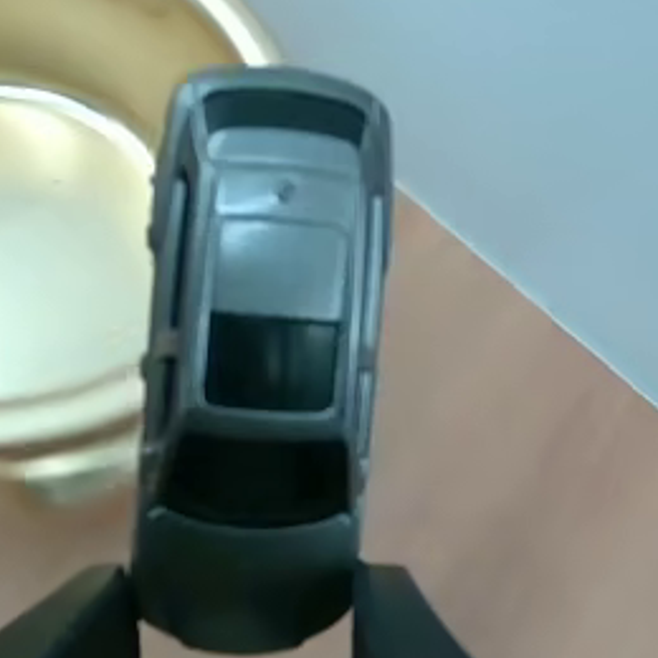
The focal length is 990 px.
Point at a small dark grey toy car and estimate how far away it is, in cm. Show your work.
Position in the image: (259, 355)
Edges: (247, 648), (279, 67)
Size in pixels = √((279 - 247)² + (648 - 67)²) = 582 px
Physical size ≈ 6.6 cm
Distance = focal length · physical size / size in pixels = 990 · 6.6 / 582 = 11.2 cm
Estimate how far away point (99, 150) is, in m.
0.309
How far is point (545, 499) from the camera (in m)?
0.316
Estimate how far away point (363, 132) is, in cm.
10.8
